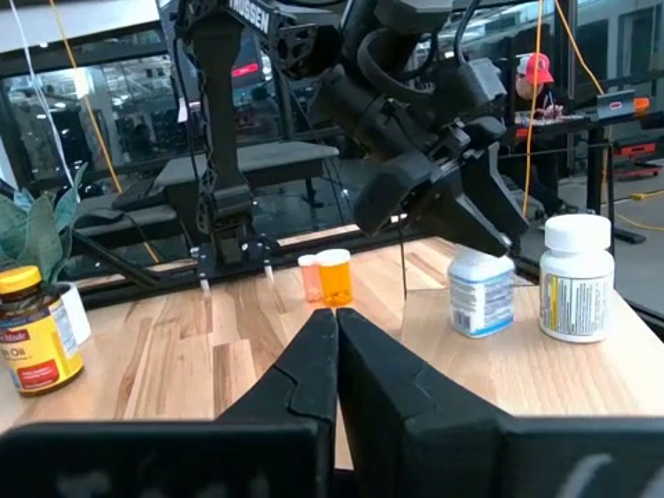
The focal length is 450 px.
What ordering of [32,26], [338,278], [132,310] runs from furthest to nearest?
[32,26] → [132,310] → [338,278]

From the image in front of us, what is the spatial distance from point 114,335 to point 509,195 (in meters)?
0.511

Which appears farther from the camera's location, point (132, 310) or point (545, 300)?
point (132, 310)

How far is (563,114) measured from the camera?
282.5 cm

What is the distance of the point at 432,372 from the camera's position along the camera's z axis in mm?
73

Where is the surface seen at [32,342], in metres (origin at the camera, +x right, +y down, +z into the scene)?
(-0.311, 0.097, 0.439)

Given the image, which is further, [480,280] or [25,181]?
[25,181]

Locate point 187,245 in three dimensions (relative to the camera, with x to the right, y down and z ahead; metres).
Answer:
(-0.352, -0.009, 1.066)

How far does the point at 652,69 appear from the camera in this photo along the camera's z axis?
4246 mm

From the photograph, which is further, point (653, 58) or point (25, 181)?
point (653, 58)

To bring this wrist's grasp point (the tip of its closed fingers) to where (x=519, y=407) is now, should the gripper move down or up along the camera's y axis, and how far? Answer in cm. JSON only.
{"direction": "down", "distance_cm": 8.5}

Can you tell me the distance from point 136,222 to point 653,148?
197.06 inches

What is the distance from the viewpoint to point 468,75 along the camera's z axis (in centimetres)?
35.7

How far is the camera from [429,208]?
364 mm

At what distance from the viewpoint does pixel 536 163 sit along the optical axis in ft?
9.840

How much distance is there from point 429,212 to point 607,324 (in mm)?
164

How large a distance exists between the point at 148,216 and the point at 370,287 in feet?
2.157

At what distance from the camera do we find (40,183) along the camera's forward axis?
10.382ft

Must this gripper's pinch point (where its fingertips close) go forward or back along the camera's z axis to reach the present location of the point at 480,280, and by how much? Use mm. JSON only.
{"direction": "forward", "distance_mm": 266}

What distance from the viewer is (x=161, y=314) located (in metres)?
0.629

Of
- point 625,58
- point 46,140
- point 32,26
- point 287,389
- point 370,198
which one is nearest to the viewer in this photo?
point 287,389

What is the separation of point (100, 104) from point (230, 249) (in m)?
3.015

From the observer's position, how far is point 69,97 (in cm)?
306.5

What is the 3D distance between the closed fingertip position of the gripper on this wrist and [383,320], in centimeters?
43.3

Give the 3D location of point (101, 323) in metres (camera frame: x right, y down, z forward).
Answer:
(-0.337, 0.108, 0.629)

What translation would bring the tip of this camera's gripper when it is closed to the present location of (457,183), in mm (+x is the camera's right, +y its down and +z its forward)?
(92, -69, 238)

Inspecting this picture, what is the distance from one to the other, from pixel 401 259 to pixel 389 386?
2.065 feet
